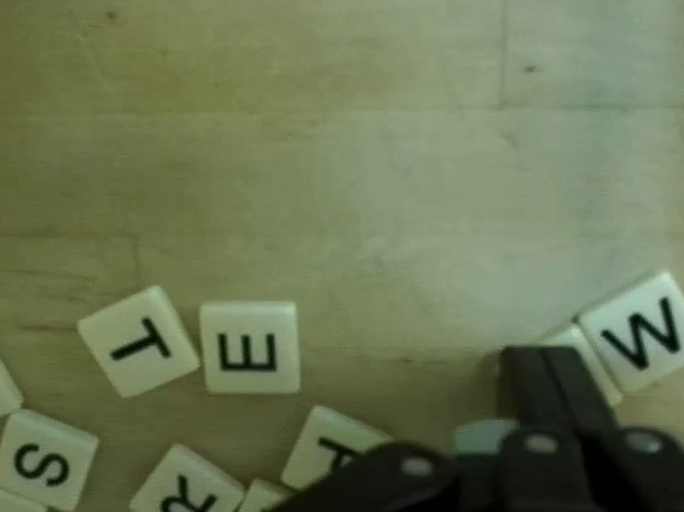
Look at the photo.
Hey, how wide's the square letter tile at column 134, row 333?
1.9 centimeters.
please estimate depth for the square letter tile at column 134, row 333
17.6 centimeters.
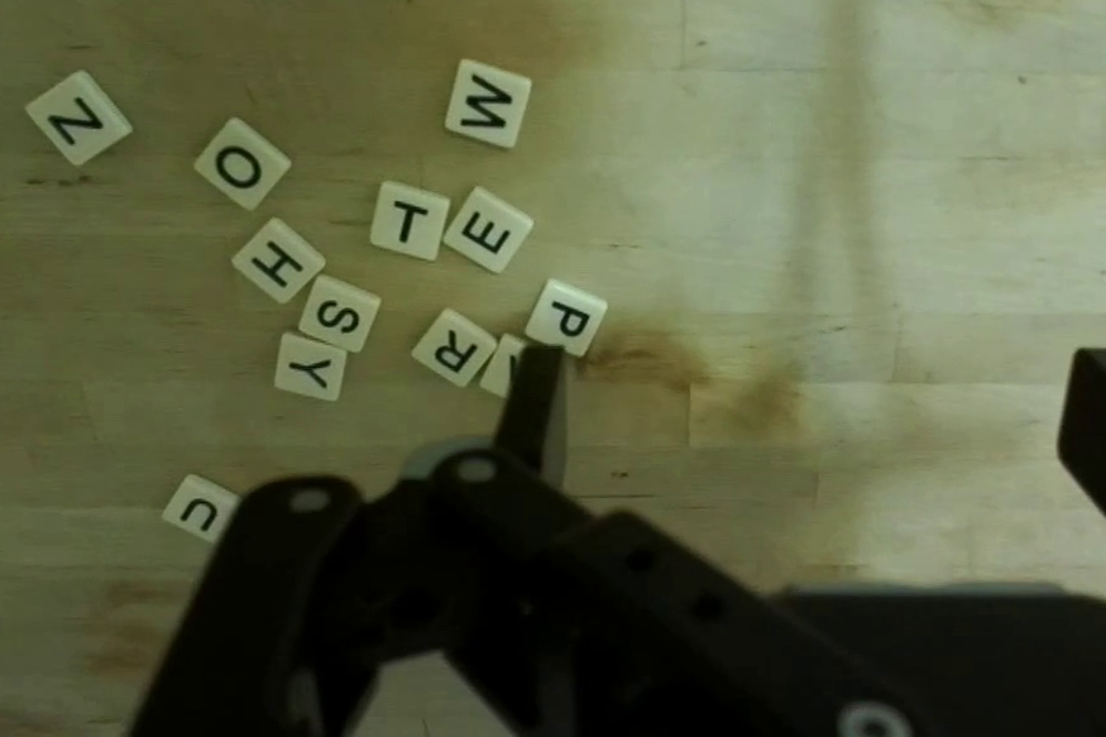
please estimate depth for the square letter tile at column 81, row 121
23.9 centimeters.
